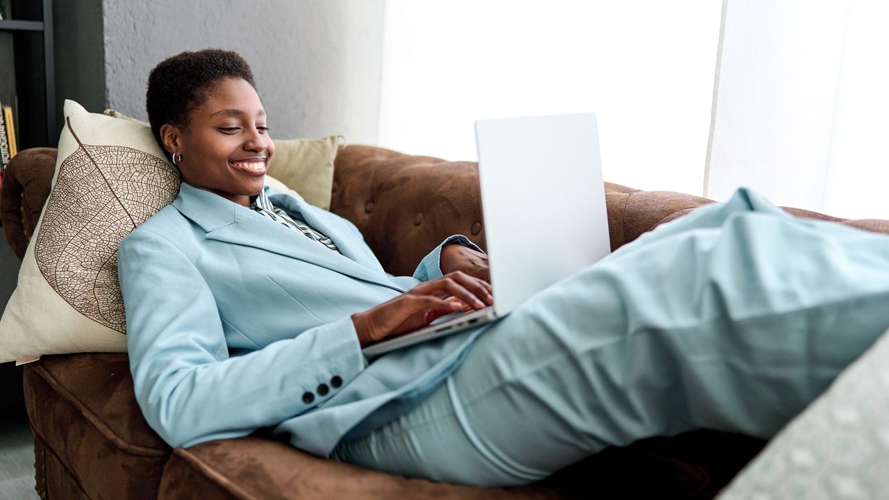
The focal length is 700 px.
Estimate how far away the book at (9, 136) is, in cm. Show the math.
Endpoints: (4, 105), (12, 157)
Real span ≈ 15.1 cm
Span in pixels = √((12 − 4)² + (157 − 105)²) = 53 px
Distance = focal length × real span ÷ span in pixels = 700 × 15.1 ÷ 53 = 199.4 cm
